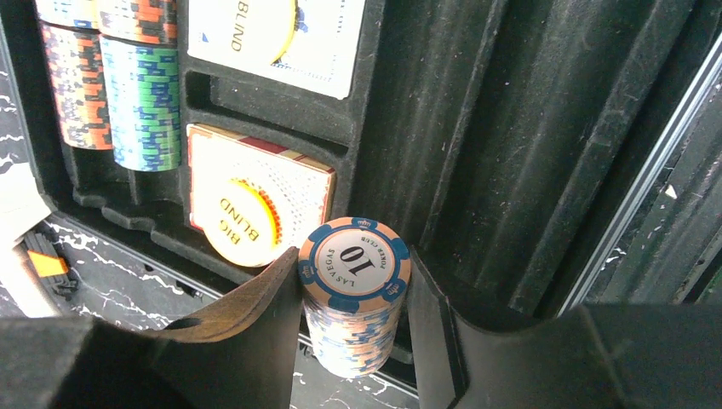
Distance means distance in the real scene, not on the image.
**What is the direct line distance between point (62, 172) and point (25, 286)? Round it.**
0.23 meters

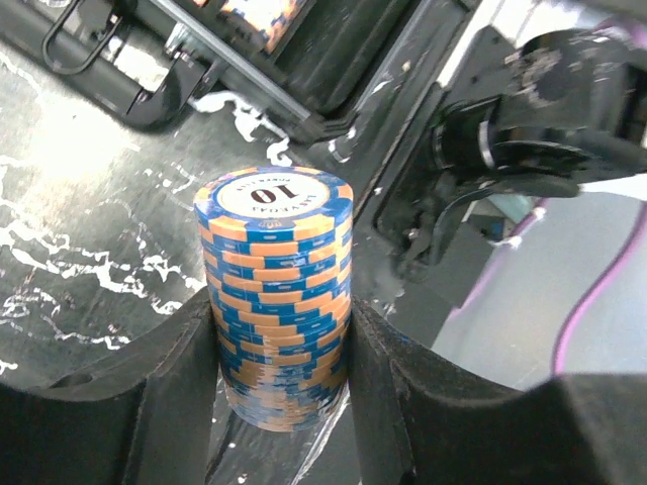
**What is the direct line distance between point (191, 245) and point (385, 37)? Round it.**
0.19 meters

